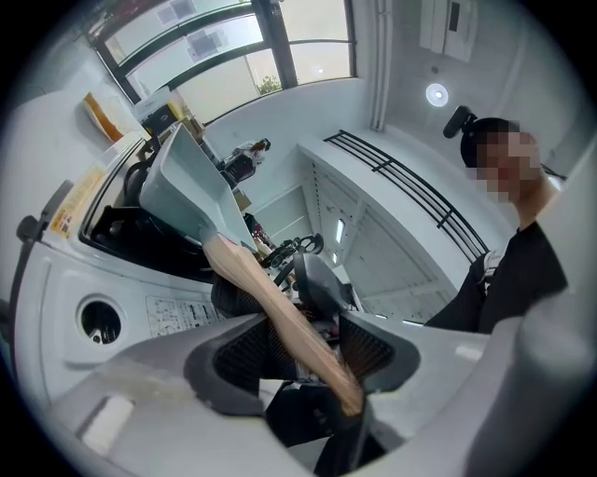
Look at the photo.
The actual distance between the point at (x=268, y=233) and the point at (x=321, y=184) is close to 2.3 meters.
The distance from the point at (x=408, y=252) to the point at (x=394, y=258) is 0.4 meters.
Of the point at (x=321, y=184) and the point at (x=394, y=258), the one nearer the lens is the point at (x=394, y=258).
